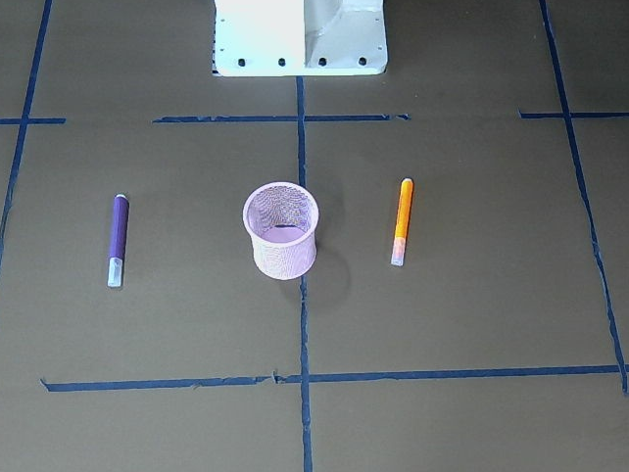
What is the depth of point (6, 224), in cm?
90.8
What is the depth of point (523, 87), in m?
1.043
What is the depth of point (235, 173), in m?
0.959
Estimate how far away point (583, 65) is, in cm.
106.5
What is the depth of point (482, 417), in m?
0.821
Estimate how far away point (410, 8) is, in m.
1.096
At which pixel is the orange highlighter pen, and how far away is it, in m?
(406, 191), 0.948 m
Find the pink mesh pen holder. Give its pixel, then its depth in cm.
(280, 217), 91.1 cm
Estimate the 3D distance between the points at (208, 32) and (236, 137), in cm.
20.8
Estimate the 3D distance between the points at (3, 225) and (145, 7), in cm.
42.5
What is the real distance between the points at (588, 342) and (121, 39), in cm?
82.5
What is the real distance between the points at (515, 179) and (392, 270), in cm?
23.6
